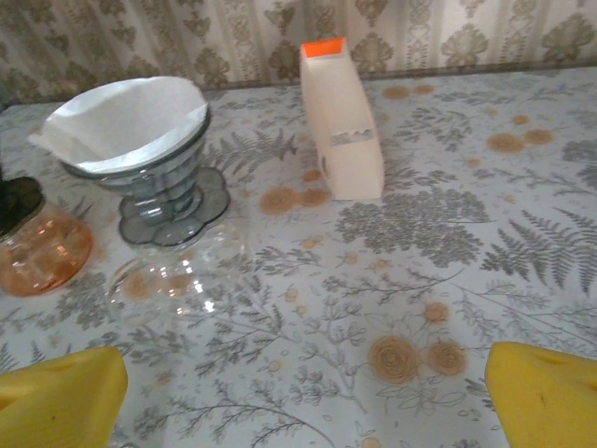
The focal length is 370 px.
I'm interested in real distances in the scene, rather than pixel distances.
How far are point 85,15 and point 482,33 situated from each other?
2.141ft

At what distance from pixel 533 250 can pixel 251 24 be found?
1.709ft

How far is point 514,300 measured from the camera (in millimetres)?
308

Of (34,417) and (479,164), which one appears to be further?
(479,164)

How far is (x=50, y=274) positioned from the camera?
1.216 ft

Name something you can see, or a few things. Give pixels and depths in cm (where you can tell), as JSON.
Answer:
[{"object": "orange carafe", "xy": [43, 252], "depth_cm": 36.2}, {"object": "clear carafe", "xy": [177, 275]}]

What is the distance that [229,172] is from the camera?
0.483 m

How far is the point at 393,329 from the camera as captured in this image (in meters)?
0.307

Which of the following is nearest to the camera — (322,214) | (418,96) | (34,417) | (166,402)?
(34,417)

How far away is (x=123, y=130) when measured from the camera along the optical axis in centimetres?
27.0

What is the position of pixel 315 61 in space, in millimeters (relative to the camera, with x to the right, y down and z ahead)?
(15, -168, 374)

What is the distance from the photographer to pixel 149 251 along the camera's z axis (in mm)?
282

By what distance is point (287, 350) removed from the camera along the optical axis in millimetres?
310

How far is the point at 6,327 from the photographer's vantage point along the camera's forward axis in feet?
1.215

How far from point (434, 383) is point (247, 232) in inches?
9.26

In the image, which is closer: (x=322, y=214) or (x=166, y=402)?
(x=166, y=402)

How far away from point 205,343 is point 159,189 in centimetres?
15.3

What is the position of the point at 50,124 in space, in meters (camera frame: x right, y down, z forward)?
(-0.167, -0.066, 0.241)
